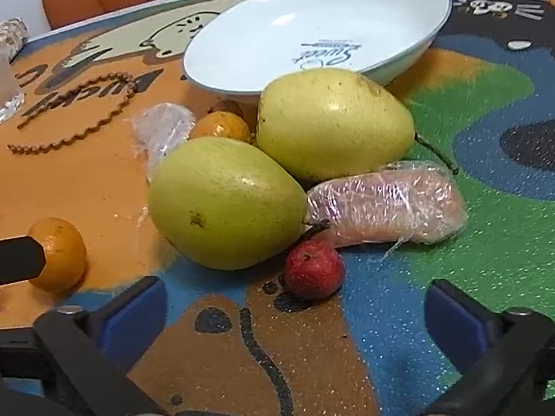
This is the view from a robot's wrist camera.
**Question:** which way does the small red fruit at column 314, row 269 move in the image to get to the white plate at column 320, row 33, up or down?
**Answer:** Up

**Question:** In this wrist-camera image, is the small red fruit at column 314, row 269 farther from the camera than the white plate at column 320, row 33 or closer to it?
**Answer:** Closer

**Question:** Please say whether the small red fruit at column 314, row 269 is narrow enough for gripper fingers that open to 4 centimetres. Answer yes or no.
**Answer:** Yes

